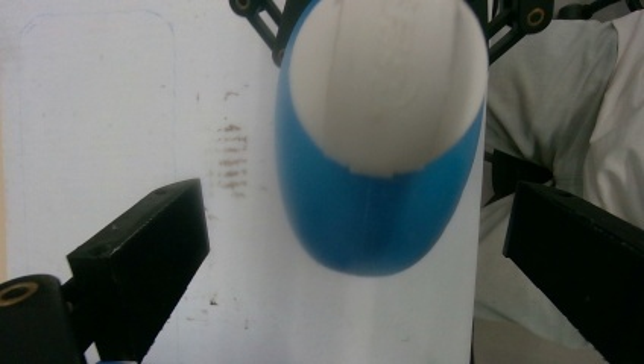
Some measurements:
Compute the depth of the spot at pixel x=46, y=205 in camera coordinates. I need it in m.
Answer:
~0.356m
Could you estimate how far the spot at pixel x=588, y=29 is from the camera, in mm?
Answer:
~395mm
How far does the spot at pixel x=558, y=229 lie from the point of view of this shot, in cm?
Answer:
~7.6cm
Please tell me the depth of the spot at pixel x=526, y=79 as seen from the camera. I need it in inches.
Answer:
~16.2in
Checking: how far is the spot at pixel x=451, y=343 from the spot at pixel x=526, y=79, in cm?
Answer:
~32.7cm
